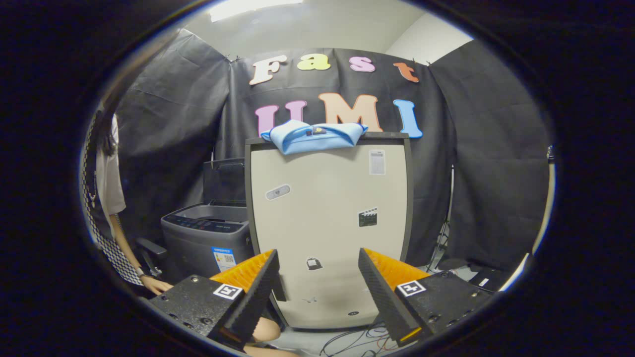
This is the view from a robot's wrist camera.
Measured from the camera, the grey top-loading washing machine @ (208, 238) is 32.8 cm away.
Measured from the camera, the folded light-blue garment @ (314, 137) is 29.5 cm away.
Measured from the camera, the spot at pixel (232, 171) is 67.1 cm away.
Measured from the camera, the spot at pixel (262, 79) is 75.4 cm away.
Measured from the camera, the spot at pixel (278, 131) is 28.7 cm away.
Measured from the camera, the tall beige cabinet @ (327, 228) is 31.5 cm away.
